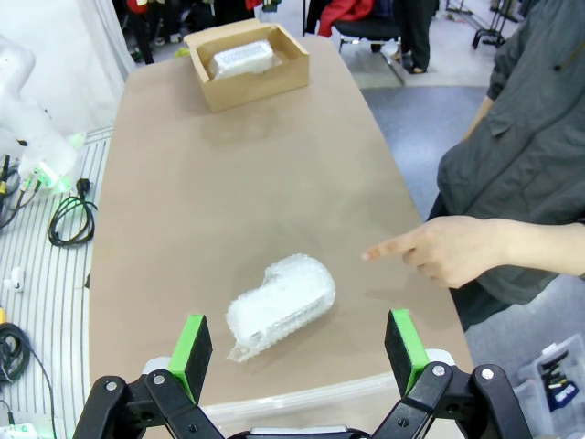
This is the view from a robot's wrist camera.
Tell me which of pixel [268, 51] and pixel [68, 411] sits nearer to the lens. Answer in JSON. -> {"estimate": "pixel [68, 411]"}
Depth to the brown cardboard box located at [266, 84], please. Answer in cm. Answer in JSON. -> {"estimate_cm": 70.0}
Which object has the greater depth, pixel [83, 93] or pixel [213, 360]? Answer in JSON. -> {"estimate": "pixel [83, 93]"}
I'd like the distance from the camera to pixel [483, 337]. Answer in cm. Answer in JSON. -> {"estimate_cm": 130.0}
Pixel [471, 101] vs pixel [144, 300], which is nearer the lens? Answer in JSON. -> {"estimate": "pixel [144, 300]"}
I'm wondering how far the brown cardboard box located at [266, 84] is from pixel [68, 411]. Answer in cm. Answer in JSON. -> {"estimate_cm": 84.0}
